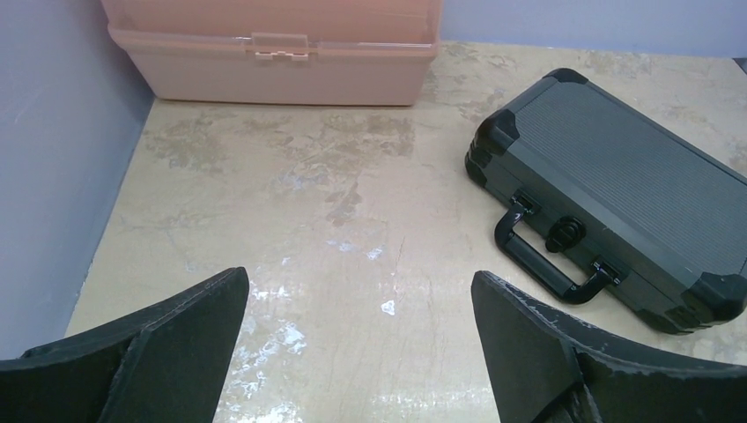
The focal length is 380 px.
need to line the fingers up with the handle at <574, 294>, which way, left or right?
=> Right
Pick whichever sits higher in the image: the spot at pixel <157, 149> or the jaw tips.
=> The spot at pixel <157, 149>
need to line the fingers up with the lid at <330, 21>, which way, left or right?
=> Left
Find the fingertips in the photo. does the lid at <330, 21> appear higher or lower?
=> Higher
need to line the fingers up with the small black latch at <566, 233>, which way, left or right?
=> Right
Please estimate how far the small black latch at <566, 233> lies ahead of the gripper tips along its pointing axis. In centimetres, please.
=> ~20.3 centimetres
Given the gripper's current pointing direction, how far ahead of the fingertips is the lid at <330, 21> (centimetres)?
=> ~41.3 centimetres
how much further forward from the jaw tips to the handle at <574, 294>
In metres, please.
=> ~0.144 metres
